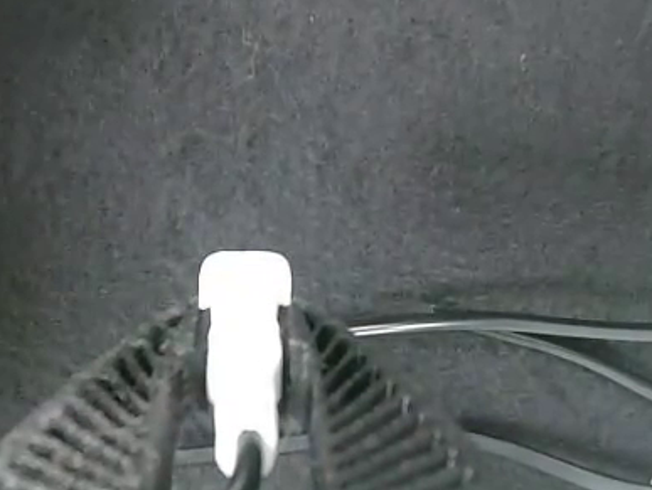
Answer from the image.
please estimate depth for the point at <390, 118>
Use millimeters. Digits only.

190

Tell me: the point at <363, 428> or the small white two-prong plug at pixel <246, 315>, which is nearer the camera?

point at <363, 428>

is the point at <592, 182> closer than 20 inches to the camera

yes

